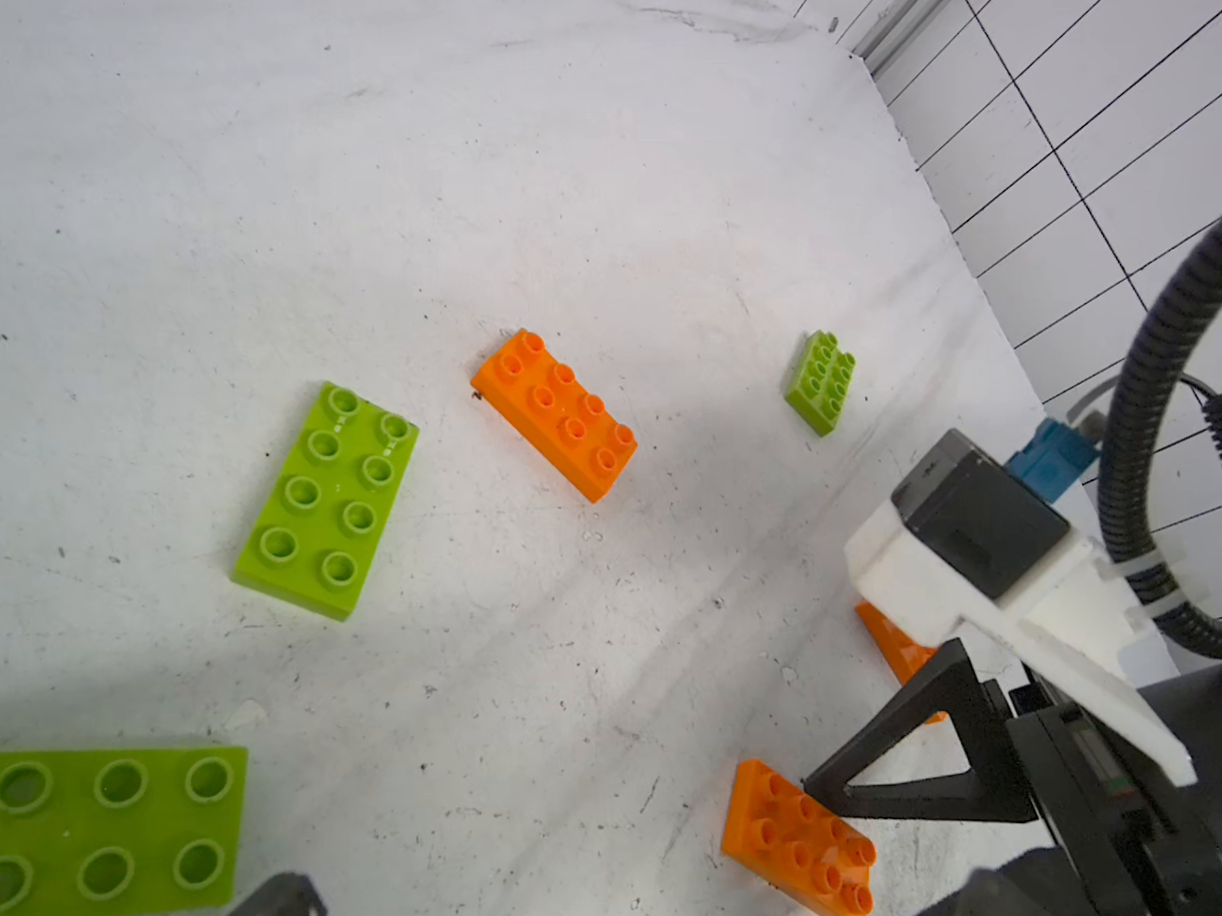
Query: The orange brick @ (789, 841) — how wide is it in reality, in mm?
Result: About 33mm, judging by the image.
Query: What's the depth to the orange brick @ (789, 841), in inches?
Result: Estimated at 9.2in.
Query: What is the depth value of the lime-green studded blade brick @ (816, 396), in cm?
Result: Around 36.9cm.
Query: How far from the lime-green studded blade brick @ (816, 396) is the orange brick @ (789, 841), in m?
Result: Straight line: 0.221m.
